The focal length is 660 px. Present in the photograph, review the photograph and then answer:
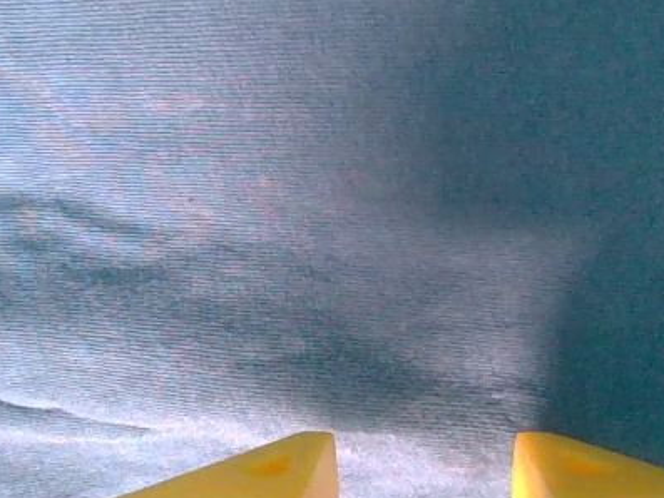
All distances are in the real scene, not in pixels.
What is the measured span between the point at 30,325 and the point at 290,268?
58mm

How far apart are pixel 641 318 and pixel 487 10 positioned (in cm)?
4.8

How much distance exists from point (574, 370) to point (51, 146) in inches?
3.66

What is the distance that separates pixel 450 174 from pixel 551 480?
0.137 ft

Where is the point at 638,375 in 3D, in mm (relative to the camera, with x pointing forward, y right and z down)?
(94, 46, 19)

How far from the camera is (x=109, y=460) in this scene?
14.9 cm

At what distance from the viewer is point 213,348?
0.403 feet

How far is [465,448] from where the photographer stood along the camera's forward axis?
112 millimetres

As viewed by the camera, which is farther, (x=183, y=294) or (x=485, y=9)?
(x=183, y=294)

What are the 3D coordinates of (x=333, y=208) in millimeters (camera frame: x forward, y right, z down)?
(100, 1, -6)

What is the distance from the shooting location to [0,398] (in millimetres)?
147

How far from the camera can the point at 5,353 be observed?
0.453 ft

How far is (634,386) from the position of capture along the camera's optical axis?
0.310ft

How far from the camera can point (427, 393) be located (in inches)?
4.33

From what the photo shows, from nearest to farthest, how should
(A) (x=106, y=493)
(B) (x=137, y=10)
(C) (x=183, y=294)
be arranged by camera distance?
(B) (x=137, y=10), (C) (x=183, y=294), (A) (x=106, y=493)

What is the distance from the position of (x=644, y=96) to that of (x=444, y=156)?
2.7cm

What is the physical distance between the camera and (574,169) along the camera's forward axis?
83mm

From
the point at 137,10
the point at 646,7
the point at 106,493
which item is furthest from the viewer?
the point at 106,493

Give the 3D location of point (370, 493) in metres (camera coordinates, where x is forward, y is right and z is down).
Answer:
(0.127, 0.008, 0.047)

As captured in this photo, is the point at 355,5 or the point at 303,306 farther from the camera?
the point at 303,306

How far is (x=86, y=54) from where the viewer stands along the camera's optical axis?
104 mm

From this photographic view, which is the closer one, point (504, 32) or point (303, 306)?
point (504, 32)
